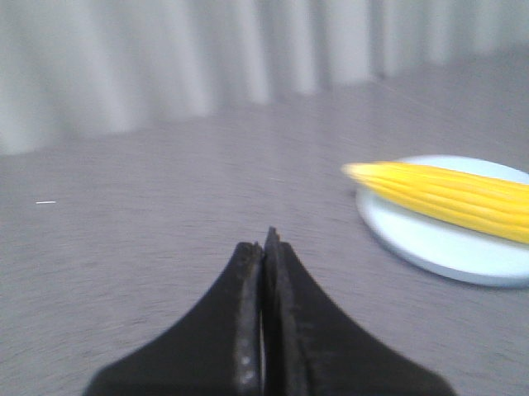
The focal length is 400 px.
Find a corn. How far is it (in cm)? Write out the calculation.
Pixel: (489, 205)
Edges: (432, 216), (444, 169)
Span in pixels = √((444 - 432)² + (216 - 169)²) = 49 px
Physical span ≈ 4.5 cm
Distance from the camera = focal length · physical span / span in pixels = 400 · 4.5 / 49 = 36.7 cm
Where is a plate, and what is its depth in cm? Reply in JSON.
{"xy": [459, 253], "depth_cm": 35.1}
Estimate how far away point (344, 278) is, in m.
0.345
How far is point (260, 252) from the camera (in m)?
0.113
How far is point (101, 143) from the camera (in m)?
0.656
